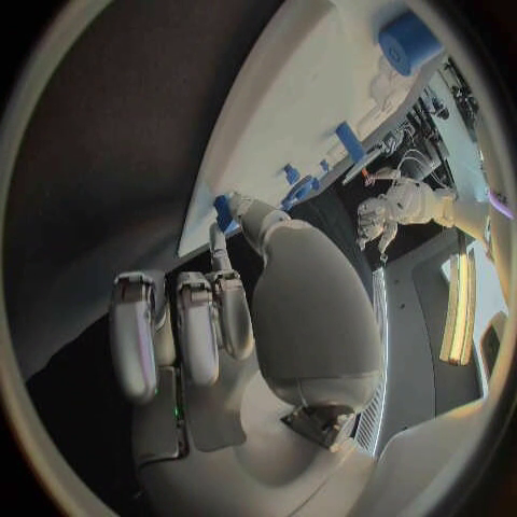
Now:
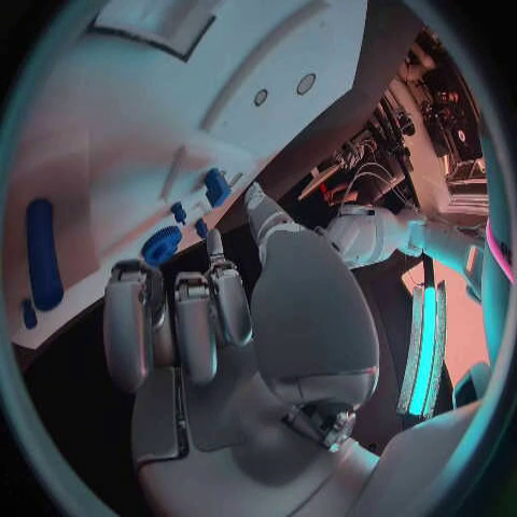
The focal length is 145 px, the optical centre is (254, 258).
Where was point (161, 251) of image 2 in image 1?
[303, 191]
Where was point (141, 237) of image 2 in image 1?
[303, 176]
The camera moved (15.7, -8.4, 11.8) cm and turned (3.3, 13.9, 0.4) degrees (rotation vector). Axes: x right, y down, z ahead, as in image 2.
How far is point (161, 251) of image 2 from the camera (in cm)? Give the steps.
Same point in image 1: (303, 191)
Lens distortion: too large to triangulate
Depth by eye ≈ 17.4 cm
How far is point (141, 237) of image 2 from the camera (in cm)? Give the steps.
Same point in image 1: (303, 176)
Lens distortion: too large to triangulate
Depth by eye ≈ 13.5 cm
